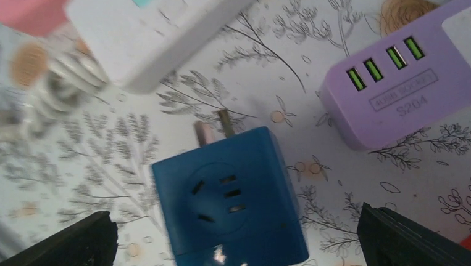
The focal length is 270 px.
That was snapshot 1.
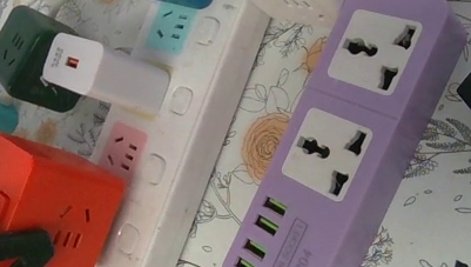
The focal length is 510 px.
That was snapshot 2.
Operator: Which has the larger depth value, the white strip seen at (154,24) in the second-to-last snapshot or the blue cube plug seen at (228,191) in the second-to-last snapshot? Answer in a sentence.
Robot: The more distant is the white strip.
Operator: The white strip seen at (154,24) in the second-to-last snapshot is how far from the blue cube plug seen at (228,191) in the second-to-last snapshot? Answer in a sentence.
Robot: I get 11.5 centimetres.
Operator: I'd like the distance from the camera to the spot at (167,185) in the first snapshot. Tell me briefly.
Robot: 12.1 centimetres.
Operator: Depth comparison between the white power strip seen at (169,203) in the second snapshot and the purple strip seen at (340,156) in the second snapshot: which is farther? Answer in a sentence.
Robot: The white power strip is farther.
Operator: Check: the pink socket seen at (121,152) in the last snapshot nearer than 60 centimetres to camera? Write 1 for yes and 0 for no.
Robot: 1
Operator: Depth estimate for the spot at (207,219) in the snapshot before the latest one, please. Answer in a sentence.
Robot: I'd estimate 11.5 centimetres.
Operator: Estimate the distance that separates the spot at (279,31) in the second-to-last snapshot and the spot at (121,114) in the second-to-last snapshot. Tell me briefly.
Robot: 12.9 centimetres or so.
